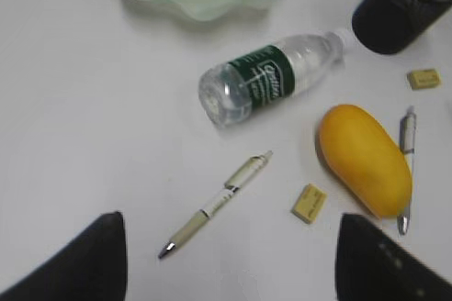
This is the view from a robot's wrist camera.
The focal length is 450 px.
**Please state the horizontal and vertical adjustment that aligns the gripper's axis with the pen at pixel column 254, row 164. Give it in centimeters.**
right: 2.8 centimeters and down: 12.0 centimeters

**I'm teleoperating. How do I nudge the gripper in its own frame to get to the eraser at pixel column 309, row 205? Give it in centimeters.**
right: 8.0 centimeters, down: 15.2 centimeters and forward: 27.2 centimeters

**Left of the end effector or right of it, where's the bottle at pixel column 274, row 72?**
right

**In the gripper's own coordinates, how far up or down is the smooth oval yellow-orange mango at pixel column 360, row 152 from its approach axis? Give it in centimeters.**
down: 10.2 centimeters

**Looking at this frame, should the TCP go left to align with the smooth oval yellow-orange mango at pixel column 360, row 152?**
no

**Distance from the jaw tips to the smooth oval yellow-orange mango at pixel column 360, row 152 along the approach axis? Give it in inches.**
11.1 inches

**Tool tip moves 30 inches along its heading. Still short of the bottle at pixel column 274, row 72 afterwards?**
no

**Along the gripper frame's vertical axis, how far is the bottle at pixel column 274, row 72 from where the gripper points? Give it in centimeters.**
down: 3.5 centimeters

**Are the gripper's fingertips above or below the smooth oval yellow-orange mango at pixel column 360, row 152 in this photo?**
below

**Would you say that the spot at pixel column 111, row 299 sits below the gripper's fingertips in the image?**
yes

